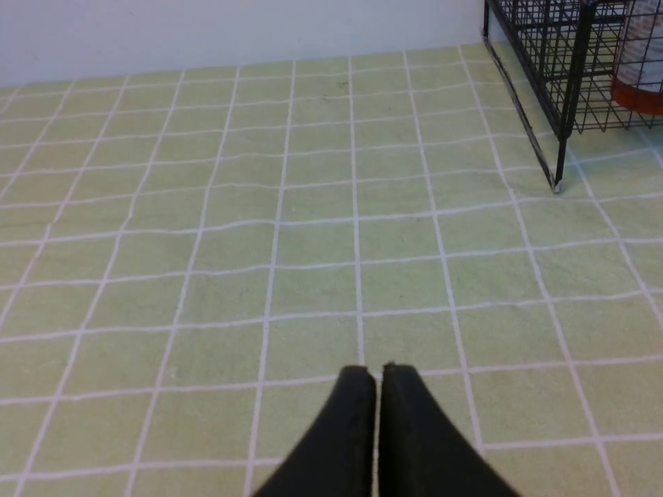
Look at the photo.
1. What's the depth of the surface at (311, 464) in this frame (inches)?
I'd say 3.2in.
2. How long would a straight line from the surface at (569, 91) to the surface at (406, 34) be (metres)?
I'd say 0.242m.
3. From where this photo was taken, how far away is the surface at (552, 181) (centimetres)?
The depth is 38.4cm.
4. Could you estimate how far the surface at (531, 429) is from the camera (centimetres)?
Somewhere near 26.4cm.
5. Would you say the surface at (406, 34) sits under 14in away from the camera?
no
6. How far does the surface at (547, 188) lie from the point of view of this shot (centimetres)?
About 38.6cm from the camera.
